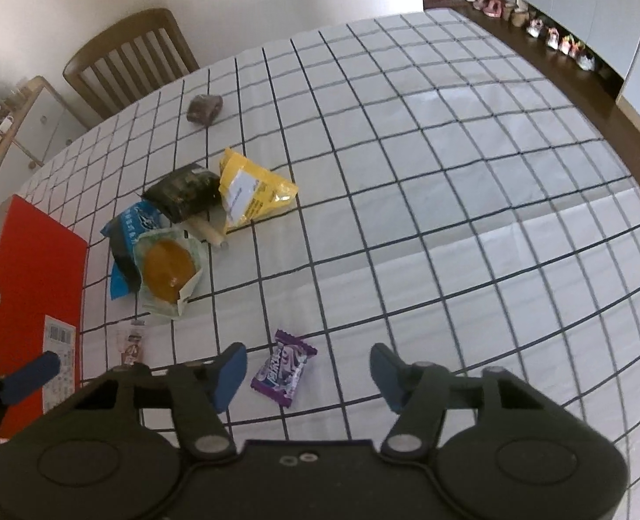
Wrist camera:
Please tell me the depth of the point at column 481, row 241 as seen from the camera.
19.6 centimeters

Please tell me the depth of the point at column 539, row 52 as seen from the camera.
127.4 centimeters

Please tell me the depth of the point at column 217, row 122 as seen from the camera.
29.6 centimeters

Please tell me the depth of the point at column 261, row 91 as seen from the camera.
30.3 centimeters

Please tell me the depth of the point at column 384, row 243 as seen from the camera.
20.9 centimeters

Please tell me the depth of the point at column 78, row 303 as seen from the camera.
24.2 centimeters

